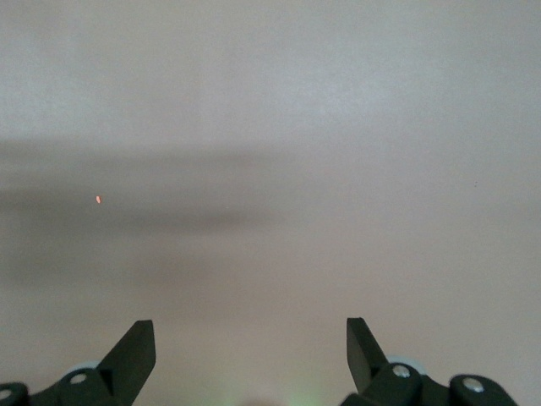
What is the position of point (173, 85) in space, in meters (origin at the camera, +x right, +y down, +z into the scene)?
(-0.162, -0.194, 0.535)

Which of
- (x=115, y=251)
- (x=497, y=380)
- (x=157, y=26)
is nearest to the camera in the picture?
(x=157, y=26)

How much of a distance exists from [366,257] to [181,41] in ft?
1.597

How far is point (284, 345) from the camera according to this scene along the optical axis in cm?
65.8

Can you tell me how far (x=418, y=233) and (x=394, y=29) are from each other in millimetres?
342

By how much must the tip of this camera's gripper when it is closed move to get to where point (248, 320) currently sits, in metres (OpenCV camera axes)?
(-0.038, 0.171, 0.482)

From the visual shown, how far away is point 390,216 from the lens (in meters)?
0.582

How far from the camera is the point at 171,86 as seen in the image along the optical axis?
535mm

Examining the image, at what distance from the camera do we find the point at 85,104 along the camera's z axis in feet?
1.794

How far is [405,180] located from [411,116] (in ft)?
0.353

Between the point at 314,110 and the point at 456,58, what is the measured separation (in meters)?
0.237

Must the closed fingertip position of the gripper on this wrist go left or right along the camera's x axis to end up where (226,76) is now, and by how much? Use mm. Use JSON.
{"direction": "left", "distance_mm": 63}

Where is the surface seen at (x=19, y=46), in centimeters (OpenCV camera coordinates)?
(-41.0, -25.5, 52.6)

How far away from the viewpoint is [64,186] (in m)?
0.585

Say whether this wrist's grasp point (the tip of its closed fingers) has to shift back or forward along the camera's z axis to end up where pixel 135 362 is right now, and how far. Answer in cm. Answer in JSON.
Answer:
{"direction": "back", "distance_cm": 3.4}

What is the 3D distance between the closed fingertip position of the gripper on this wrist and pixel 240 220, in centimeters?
43.2

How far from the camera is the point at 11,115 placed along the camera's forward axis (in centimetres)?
55.5

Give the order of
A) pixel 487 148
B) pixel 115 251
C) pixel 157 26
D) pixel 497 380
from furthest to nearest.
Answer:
pixel 497 380
pixel 115 251
pixel 487 148
pixel 157 26

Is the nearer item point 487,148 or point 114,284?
point 487,148

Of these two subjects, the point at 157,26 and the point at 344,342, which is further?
the point at 344,342

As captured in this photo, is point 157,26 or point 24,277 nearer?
point 157,26

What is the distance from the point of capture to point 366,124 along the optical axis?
54.2 centimetres

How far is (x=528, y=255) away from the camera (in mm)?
593

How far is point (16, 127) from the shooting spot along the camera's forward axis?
560mm

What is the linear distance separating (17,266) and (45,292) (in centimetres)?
7.2

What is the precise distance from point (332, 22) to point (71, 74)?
1.415 feet

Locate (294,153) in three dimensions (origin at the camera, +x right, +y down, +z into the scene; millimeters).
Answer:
(37, -86, 558)
